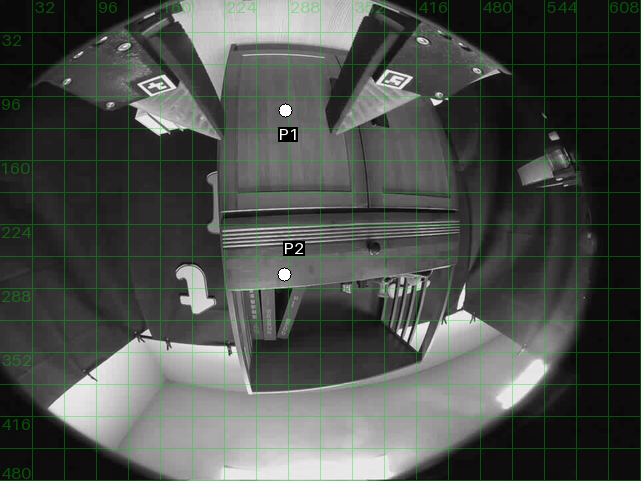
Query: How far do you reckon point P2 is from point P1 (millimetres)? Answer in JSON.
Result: {"estimate_mm": 368}
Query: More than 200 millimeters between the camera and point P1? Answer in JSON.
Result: {"estimate": true}
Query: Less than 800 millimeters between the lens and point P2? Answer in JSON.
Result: {"estimate": true}
